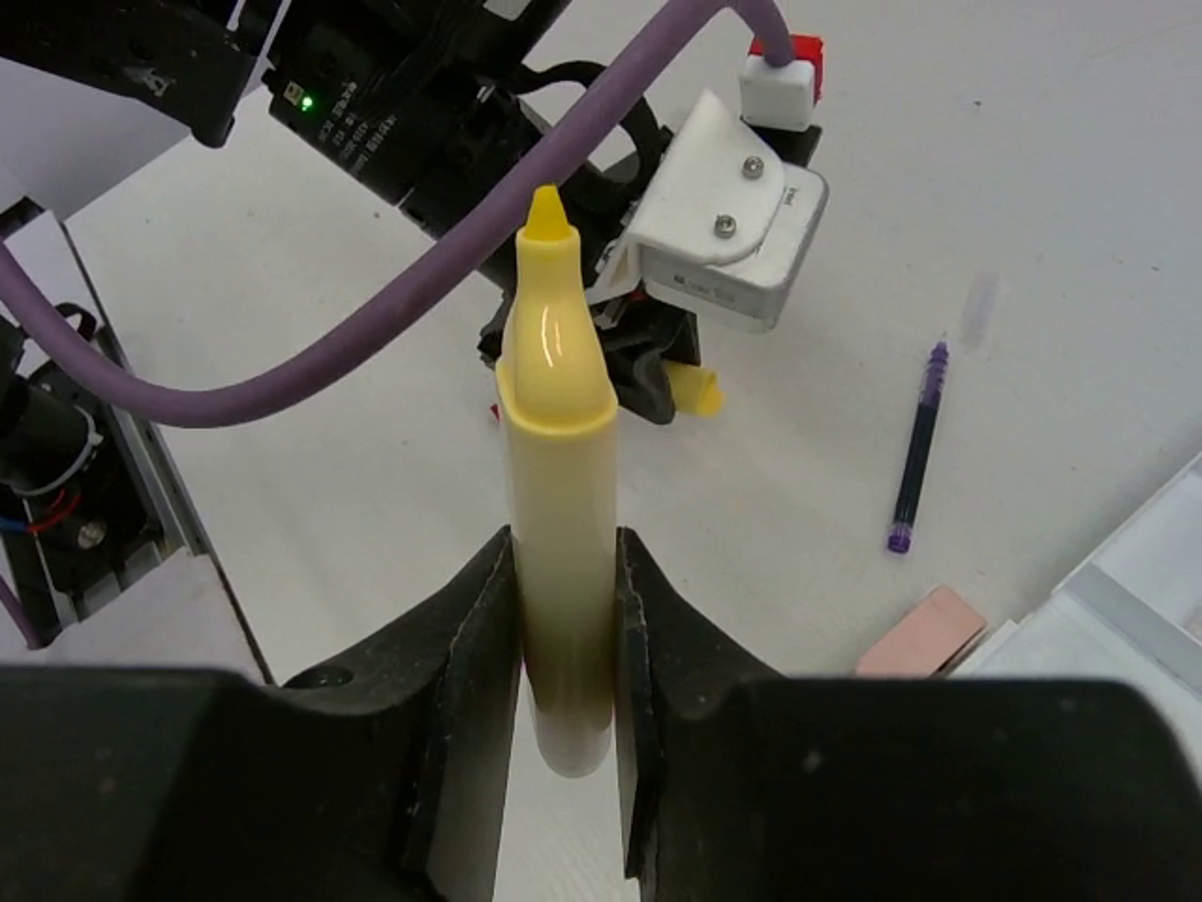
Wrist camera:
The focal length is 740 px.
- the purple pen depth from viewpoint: 36.9 centimeters.
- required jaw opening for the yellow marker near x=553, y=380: 1.4 centimeters.
